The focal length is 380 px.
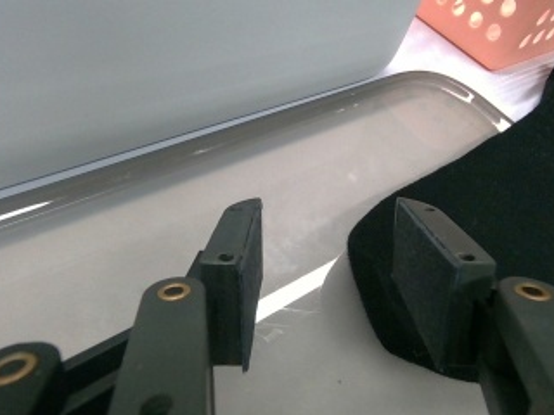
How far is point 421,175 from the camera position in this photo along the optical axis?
7.02 inches

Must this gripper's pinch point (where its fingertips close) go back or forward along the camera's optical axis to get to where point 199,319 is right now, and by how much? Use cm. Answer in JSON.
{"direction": "back", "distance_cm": 5.2}

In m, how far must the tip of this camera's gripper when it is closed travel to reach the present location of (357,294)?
0.039

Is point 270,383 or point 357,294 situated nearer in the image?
point 270,383

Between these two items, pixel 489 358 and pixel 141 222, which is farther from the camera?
pixel 141 222

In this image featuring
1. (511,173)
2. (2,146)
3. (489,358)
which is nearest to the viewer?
(489,358)

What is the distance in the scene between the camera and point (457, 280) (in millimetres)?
69

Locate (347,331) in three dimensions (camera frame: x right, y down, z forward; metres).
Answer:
(0.025, 0.043, 0.130)

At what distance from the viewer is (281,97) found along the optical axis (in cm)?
18.5

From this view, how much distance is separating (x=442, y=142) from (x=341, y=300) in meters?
0.109

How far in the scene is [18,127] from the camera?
125mm

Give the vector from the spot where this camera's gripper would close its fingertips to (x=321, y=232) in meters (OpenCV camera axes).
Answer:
(0.005, 0.003, 0.040)

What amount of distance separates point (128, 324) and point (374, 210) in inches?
4.00

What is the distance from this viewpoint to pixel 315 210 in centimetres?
15.9

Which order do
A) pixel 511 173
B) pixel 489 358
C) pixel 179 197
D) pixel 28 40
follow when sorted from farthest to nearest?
pixel 511 173 > pixel 179 197 > pixel 28 40 > pixel 489 358

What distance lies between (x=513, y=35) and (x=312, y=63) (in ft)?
0.450

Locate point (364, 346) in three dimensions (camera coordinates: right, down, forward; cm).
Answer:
(3.0, 4.8, 12.8)

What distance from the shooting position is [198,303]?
0.065 m

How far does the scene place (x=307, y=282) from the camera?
139 millimetres

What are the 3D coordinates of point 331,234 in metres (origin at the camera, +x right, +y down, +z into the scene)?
(0.022, 0.011, 0.153)

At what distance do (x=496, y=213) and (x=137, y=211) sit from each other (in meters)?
0.152

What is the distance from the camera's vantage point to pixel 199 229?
0.147 metres

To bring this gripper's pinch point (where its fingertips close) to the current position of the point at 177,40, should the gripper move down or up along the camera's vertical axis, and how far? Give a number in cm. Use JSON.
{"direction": "up", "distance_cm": 6.5}

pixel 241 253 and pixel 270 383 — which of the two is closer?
pixel 241 253

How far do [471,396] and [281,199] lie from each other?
0.099 metres

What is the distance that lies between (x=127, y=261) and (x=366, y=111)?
140 mm

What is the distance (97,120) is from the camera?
13.9 cm
